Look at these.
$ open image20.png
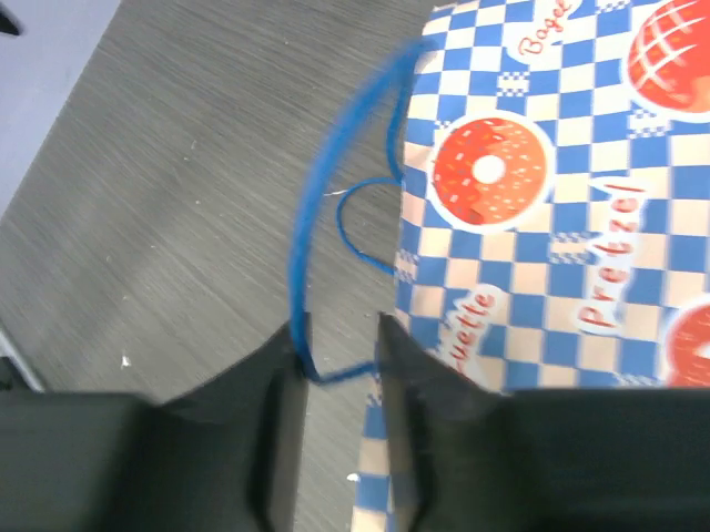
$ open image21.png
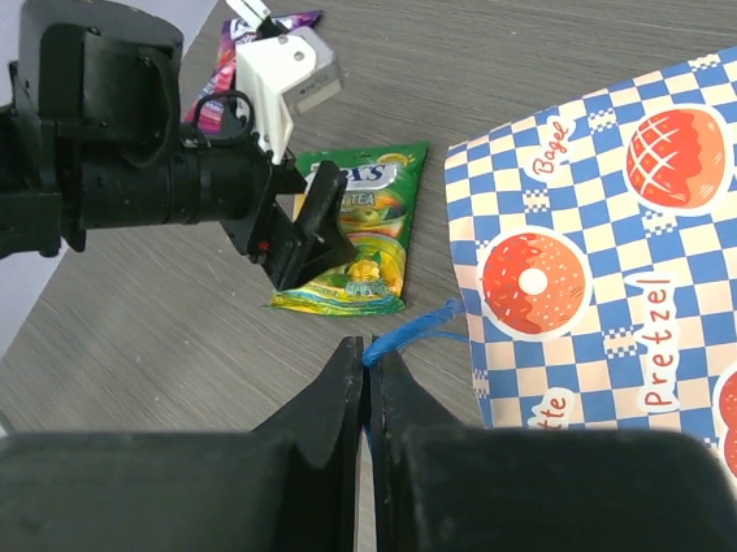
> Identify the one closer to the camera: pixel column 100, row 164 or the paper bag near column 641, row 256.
The paper bag near column 641, row 256.
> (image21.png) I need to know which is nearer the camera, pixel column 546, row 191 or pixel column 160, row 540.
Pixel column 160, row 540.
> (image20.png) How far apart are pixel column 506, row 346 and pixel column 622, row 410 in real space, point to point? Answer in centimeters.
13cm.
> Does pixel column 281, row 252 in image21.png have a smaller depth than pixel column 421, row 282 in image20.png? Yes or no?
No.
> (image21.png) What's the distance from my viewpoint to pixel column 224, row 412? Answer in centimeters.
49cm.
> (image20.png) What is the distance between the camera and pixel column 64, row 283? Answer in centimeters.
52cm.
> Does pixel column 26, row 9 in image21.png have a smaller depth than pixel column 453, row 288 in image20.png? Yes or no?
No.
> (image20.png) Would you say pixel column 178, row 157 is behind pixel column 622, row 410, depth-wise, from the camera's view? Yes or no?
Yes.
